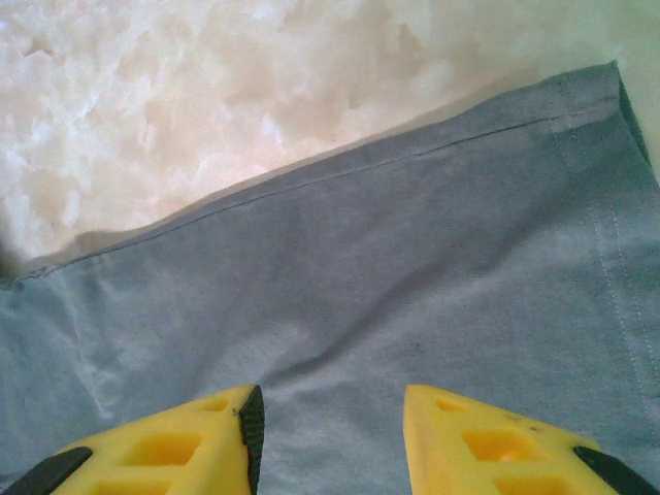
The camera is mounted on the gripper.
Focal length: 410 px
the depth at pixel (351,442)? 0.204 m.
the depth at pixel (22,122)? 0.274 m.
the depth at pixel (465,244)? 0.173 m.
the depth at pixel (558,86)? 0.153 m.
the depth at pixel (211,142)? 0.216 m.
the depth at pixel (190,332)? 0.236 m.
